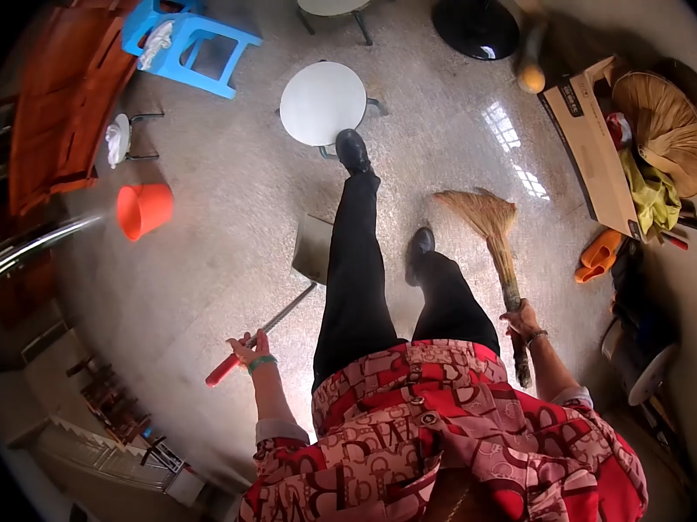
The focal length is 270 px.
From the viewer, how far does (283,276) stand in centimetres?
127.1

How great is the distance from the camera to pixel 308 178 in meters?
1.073

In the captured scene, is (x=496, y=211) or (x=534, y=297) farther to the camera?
(x=534, y=297)

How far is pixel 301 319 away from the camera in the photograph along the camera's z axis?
4.309 feet

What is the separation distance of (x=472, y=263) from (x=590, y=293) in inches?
26.22

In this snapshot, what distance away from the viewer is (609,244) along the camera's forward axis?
0.764 m

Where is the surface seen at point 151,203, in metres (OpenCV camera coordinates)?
(-1.040, -0.296, 1.107)

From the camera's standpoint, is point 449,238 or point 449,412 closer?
point 449,412

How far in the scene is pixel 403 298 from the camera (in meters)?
1.138

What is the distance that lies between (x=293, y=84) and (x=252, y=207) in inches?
25.05

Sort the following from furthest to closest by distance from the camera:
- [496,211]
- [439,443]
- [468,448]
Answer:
[496,211] → [439,443] → [468,448]

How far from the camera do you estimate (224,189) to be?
3.934 feet

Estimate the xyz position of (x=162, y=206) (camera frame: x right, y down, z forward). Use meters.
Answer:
(-1.013, -0.293, 1.179)

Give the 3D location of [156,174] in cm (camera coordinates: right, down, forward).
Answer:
(-117.9, -52.0, 126.4)

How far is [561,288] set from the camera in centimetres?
92.5

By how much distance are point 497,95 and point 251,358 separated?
114.4 cm

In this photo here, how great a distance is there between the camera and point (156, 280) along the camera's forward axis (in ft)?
5.260

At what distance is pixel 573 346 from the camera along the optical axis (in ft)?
3.207

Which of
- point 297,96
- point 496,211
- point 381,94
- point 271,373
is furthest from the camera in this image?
point 381,94

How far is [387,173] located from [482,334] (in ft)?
2.338

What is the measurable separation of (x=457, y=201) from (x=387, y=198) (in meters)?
0.290

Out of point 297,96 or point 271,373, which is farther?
point 297,96

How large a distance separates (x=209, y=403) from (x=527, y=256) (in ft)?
8.343
